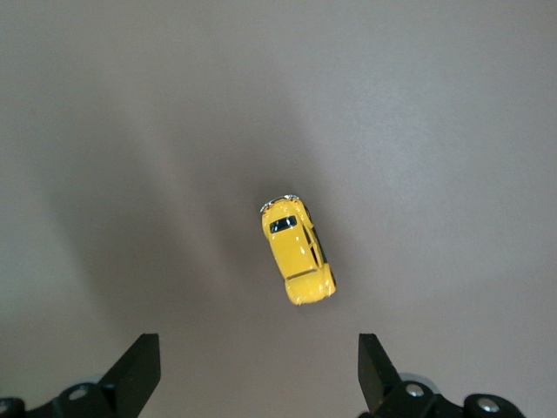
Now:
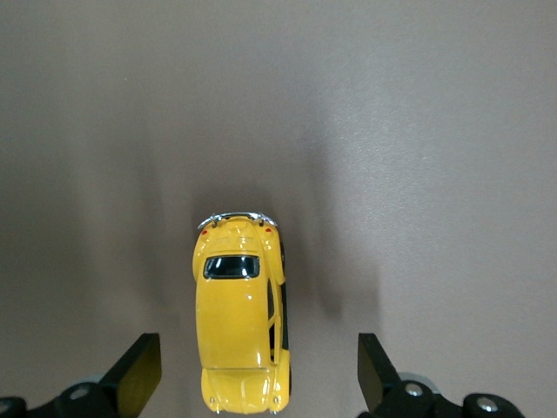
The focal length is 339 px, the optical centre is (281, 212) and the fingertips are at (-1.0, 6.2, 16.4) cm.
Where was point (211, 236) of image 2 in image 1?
[268, 213]
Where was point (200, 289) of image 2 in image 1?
[271, 242]
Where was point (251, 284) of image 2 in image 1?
[294, 229]
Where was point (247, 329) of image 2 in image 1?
[300, 253]
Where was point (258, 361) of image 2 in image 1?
[311, 267]
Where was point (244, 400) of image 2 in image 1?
[311, 293]
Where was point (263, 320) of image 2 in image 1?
[306, 246]
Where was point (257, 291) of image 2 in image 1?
[298, 232]
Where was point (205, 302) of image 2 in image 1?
[276, 246]
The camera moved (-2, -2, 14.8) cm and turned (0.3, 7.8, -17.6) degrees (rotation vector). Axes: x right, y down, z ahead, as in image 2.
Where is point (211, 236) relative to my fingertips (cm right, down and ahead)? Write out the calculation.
Same point in image 1: (268, 213)
Lens distortion: small
Corrected for the turn = (268, 213) rotated by (-0.3, -7.8, 17.6) degrees = (222, 204)
Shift in y = 204 − 236 = -32 px
Pixels from centre = 204 − 212 = -8 px
Depth = (focal length × move down − pixels from centre × move ahead) ÷ shift = (339 × (-2) − (-8) × 14.8) ÷ (-32) = (-678 − (-118.4)) ÷ (-32) = -559.6 ÷ (-32) = 17.5 cm
Right of the camera = (x − centre x) × depth ÷ focal length = (211 − 281) × 17.5 ÷ 339 = -3.6 cm
Down from the camera = (y − centre y) × depth ÷ focal length = (236 − 212) × 17.5 ÷ 339 = 1.2 cm
Offset = (right, down, depth) − fingertips = (-3.6, 1.2, 17.5) − (-1.0, 6.2, 16.4) = (-2.6, -5.0, 1.1) cm
Is that point where the fingertips would close? no
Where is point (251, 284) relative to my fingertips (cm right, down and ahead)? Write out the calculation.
Same point in image 1: (294, 229)
Lens distortion: small
Corrected for the turn = (294, 229) rotated by (-0.3, -7.8, 17.6) degrees = (242, 227)
Shift in y = 227 − 284 = -57 px
Pixels from centre = 227 − 212 = 15 px
Depth = (focal length × move down − pixels from centre × move ahead) ÷ shift = (339 × (-2) − 15 × 14.8) ÷ (-57) = (-678 − 222) ÷ (-57) = -900 ÷ (-57) = 15.8 cm
Right of the camera = (x − centre x) × depth ÷ focal length = (251 − 281) × 15.8 ÷ 339 = -1.4 cm
Down from the camera = (y − centre y) × depth ÷ focal length = (284 − 212) × 15.8 ÷ 339 = 3.4 cm
Offset = (right, down, depth) − fingertips = (-1.4, 3.4, 15.8) − (-1.0, 6.2, 16.4) = (-0.4, -2.8, -0.6) cm
Is that point where the fingertips would close? no
